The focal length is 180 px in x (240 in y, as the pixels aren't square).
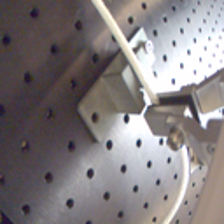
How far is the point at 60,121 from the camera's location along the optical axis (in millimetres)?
129

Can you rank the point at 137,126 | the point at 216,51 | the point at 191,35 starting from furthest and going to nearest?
the point at 216,51 → the point at 191,35 → the point at 137,126

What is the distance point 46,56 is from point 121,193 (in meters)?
0.111

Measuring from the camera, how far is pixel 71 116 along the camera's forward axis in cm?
13.4

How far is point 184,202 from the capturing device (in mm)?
238

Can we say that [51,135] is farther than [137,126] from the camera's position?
No

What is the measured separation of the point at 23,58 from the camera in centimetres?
11.1

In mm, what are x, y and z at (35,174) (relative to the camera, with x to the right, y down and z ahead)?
(-55, 32, 119)

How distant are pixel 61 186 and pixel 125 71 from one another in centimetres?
7.9

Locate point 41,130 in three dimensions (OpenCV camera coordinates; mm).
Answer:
(-50, 9, 121)

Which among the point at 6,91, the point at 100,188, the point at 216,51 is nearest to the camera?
the point at 6,91

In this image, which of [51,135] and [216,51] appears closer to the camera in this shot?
[51,135]

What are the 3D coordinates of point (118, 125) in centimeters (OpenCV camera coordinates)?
(0.4, 0.8, 16.1)

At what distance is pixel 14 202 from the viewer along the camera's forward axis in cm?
11.0

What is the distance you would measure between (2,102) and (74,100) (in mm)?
53

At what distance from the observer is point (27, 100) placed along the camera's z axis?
114 mm

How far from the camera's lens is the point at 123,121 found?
16.4 cm

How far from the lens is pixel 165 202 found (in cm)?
20.8

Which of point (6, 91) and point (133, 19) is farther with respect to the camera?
point (133, 19)

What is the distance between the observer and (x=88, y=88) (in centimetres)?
14.2

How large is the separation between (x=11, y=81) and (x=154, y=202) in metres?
0.171

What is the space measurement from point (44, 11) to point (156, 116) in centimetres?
9.6

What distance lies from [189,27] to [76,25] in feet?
0.541
